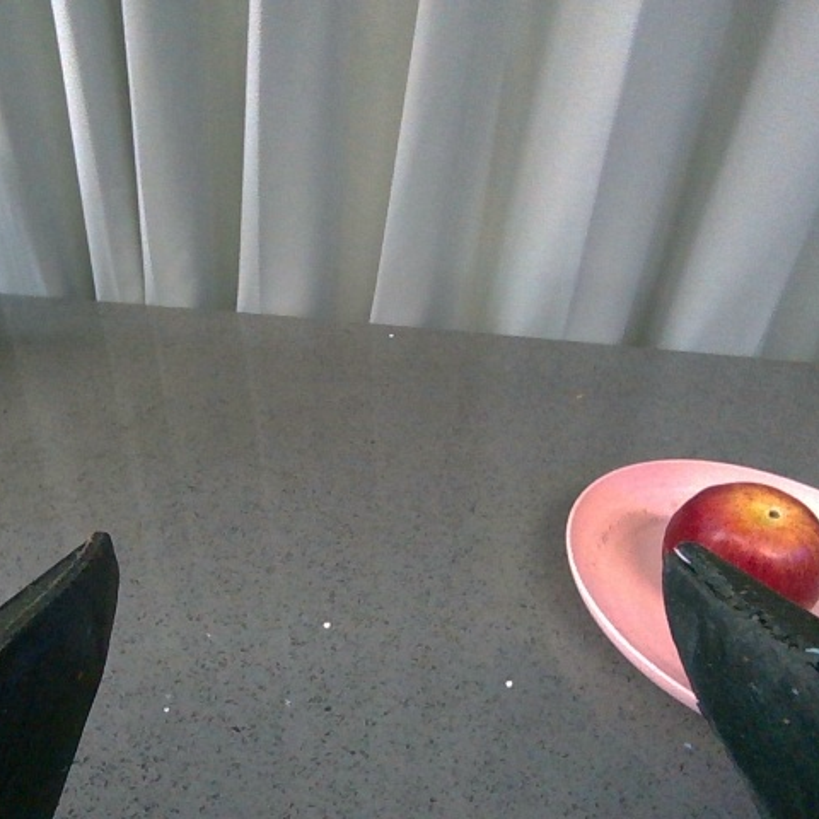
**Question:** How far in front of the end effector tip, along its axis, is the plate located at [620, 516] in mm?
**Answer:** 287

**Question:** Does the apple located at [753, 524] lie closer than 180 mm to the tips of the claw?
**Answer:** No.

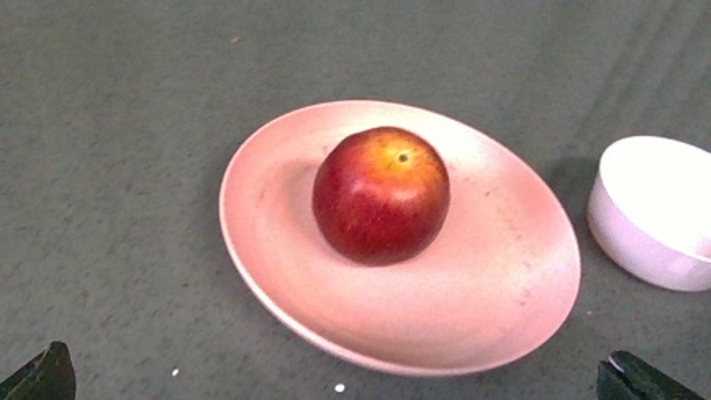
**Question:** How far in front of the end effector tip, along its axis, is the apple located at [382, 184] in mm?
**Answer:** 243

**Question:** Does the plate located at [485, 297] lie closer than 100 mm to the tips of the claw?
**Answer:** No.

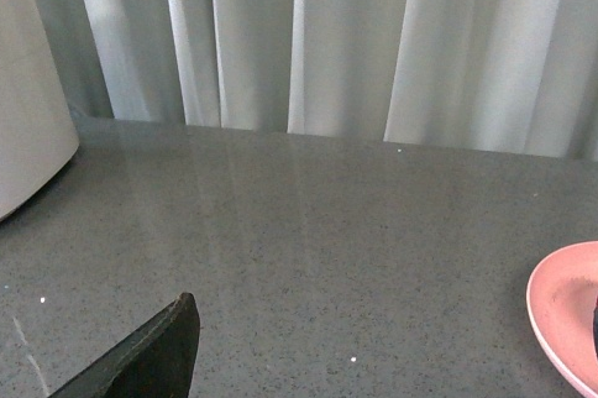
**Question:** How far in front of the end effector tip, along its axis, is the plate located at [565, 281] in mm?
**Answer:** 288

